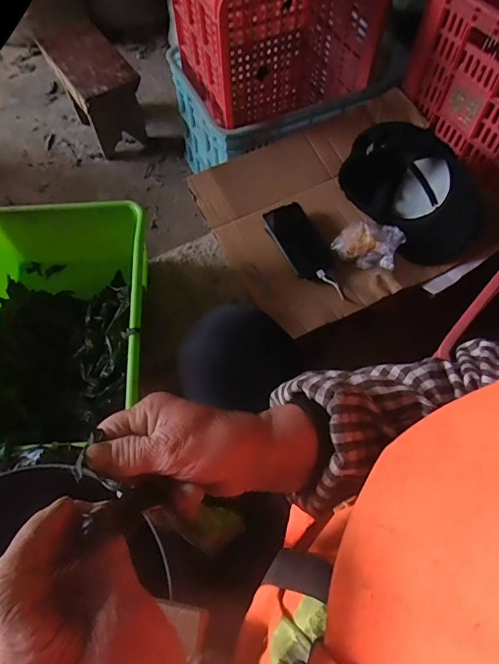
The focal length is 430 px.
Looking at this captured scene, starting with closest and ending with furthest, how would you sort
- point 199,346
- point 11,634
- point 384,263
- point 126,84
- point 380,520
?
point 11,634 → point 380,520 → point 199,346 → point 384,263 → point 126,84

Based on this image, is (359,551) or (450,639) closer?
(450,639)

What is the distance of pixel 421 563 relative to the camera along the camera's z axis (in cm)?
21.4

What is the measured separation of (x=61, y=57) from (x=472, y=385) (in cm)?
133.1

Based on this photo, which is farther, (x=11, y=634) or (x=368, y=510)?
(x=368, y=510)

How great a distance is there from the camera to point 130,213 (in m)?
0.737

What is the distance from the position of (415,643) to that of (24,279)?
2.769ft

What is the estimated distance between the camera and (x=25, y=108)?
1.483 meters

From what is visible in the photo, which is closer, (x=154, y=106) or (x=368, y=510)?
(x=368, y=510)

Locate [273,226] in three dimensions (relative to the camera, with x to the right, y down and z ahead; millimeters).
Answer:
(48, -210, 864)

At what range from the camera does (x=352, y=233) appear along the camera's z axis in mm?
814

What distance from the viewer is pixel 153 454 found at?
9.93 inches

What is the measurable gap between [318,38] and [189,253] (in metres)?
0.693

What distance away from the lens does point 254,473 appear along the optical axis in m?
0.266

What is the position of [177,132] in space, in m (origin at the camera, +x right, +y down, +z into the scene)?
(-0.233, -0.648, 1.408)

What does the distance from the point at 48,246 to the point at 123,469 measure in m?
0.656

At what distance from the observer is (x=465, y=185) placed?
0.719 m

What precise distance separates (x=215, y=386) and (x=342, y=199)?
0.567 meters

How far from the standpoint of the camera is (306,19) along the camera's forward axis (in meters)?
1.090

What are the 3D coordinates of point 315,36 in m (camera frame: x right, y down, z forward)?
(0.167, -0.746, 1.096)

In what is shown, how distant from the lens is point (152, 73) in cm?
151.4

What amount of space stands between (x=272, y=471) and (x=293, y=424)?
0.104 feet

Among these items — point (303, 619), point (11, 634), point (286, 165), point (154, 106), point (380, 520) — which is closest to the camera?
point (11, 634)
